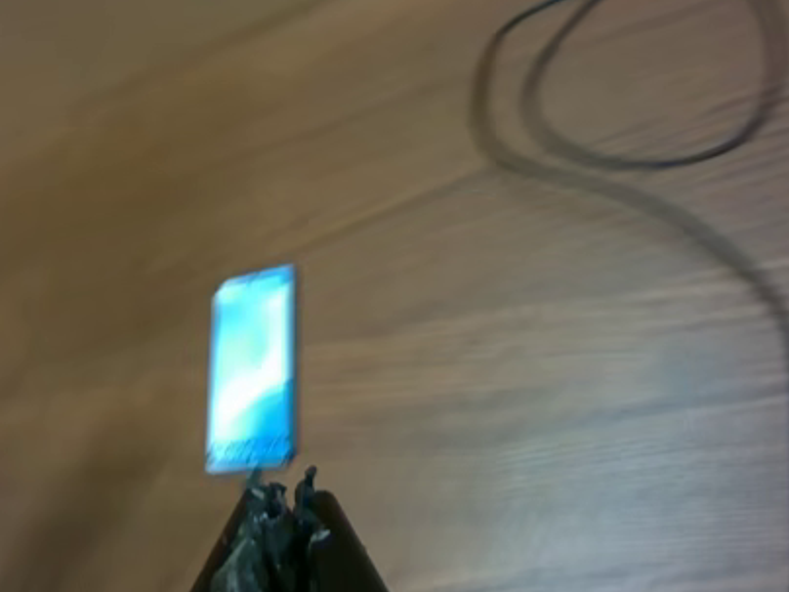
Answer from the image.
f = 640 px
| longest side of the phone seen at (250,436) (inches) | 6.4 |
| range to the phone seen at (250,436) (inches) | 19.0 |
